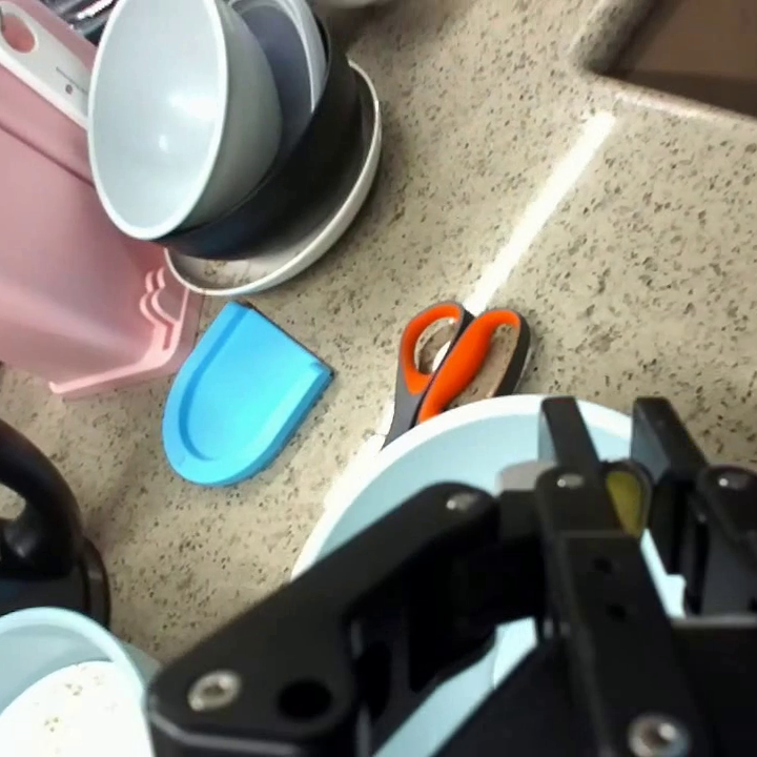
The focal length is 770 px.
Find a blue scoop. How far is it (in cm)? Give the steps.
Location: (251, 380)
Opposite edges: (181, 475), (285, 333)
Size in pixels = sqrt((285 - 181)^2 + (475 - 333)^2) = 176 px
True size ≈ 10.4 cm
Distance = focal length * true size / size in pixels = 770 * 10.4 / 176 = 45.5 cm
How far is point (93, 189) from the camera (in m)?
0.490
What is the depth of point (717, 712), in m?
0.082
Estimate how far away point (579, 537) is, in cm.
10.4
